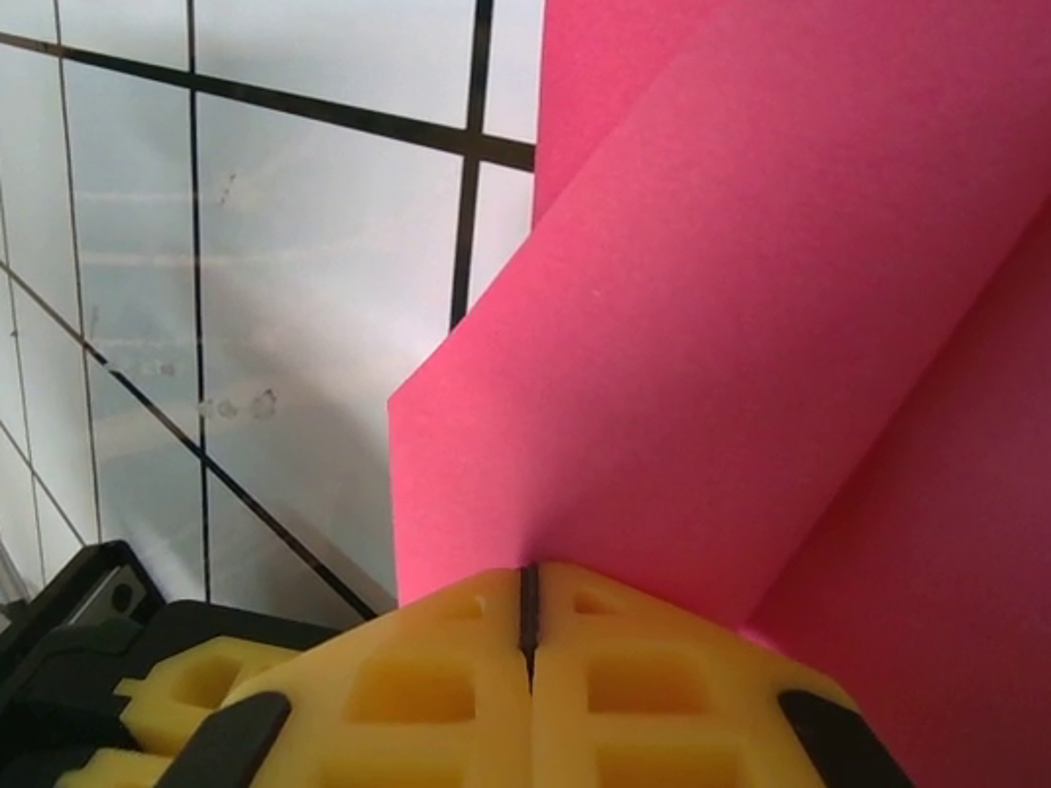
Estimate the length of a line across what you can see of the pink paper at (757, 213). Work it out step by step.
True size ≈ 3.7 cm
Opposite edges: (622, 118), (941, 344)
Size in pixels = sqrt((941 - 622)^2 + (344 - 118)^2) = 391 px
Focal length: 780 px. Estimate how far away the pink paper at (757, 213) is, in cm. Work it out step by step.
Depth = focal length * true size / size in pixels = 780 * 3.7 / 391 = 7.4 cm
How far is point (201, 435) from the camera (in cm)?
21.3
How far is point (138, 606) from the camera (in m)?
0.173
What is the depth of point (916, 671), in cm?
8.2
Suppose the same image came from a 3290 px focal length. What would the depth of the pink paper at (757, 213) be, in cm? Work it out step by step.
Depth = focal length * true size / size in pixels = 3290 * 3.7 / 391 = 31.1 cm
